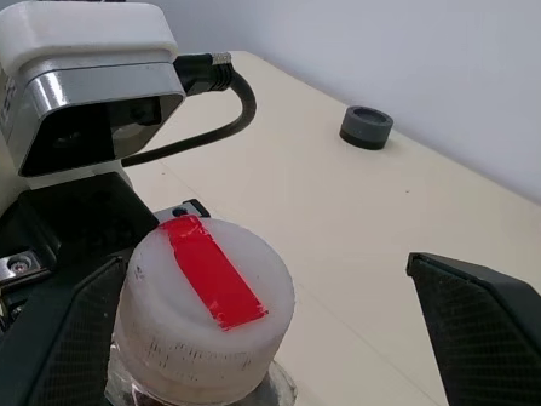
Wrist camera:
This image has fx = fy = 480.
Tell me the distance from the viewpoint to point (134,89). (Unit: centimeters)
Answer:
12.4
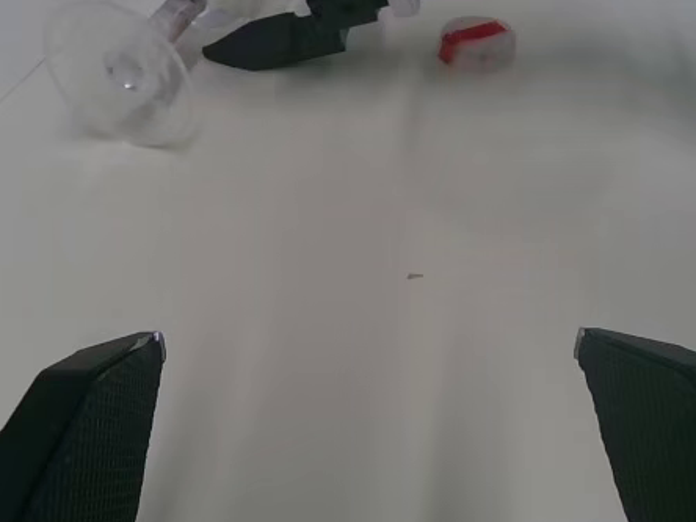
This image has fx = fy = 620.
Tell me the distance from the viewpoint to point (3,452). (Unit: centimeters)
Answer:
6.2
